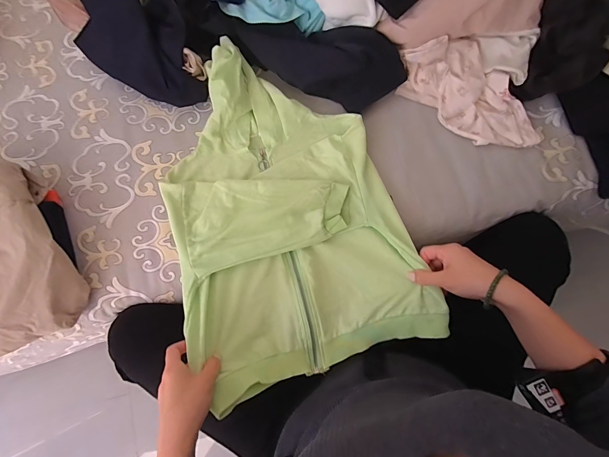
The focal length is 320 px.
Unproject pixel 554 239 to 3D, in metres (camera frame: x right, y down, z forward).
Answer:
(0.415, 0.017, 0.537)

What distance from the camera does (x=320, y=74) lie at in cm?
57.1

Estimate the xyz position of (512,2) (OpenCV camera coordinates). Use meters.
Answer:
(0.332, -0.361, 0.517)

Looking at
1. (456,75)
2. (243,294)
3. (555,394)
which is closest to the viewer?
(555,394)

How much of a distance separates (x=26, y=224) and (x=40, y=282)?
0.290 feet

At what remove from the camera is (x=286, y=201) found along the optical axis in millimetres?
539

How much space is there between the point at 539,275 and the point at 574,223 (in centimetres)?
13.8

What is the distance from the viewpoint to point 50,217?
0.526 metres

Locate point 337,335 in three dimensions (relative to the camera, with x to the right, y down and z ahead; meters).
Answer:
(0.050, 0.162, 0.492)

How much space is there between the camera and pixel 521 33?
1.826 ft

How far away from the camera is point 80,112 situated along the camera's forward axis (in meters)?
0.603

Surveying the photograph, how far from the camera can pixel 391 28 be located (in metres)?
0.540

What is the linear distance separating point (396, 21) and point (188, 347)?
60.3cm

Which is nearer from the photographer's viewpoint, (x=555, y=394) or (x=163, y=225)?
(x=555, y=394)

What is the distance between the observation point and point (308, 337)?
487 mm

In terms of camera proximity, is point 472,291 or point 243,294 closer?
point 472,291

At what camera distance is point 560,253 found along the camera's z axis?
0.529 m

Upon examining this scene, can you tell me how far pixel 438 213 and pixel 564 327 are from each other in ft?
0.775

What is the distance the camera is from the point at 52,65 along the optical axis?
0.634 m

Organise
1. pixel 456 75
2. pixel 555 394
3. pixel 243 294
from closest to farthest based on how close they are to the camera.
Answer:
pixel 555 394
pixel 243 294
pixel 456 75

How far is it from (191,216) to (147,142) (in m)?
0.171

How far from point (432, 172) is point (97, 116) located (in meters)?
0.616

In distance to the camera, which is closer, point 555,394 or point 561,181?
point 555,394
